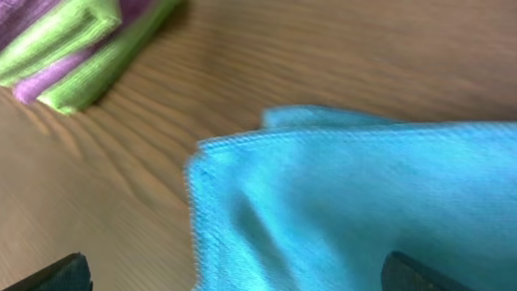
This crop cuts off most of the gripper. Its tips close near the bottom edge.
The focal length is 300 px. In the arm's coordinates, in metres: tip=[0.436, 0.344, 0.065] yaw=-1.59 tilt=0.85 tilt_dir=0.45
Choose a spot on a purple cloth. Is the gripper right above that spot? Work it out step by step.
Purple cloth: pixel (32, 87)
Where the gripper would land: (295, 272)
Offset right in the picture ~ -0.190 m
Offset up in the picture ~ 0.135 m
Picture right, in the arm's axes = (cos(yaw), sin(yaw)) = (cos(-1.59), sin(-1.59)) = (-0.019, -1.000)
Picture up, in the arm's axes = (-sin(yaw), cos(yaw)) = (1.000, -0.019)
Move = offset right * picture right + offset up * picture up = -0.190 * (-0.019, -1.000) + 0.135 * (1.000, -0.019) = (0.139, 0.187) m
New position = tip + move = (0.436, 0.344) + (0.139, 0.187) = (0.575, 0.531) m
Distance to move = sqrt(0.139**2 + 0.187**2) = 0.233 m
Lined up (within 0.02 m)? 0.233 >= 0.02, so no
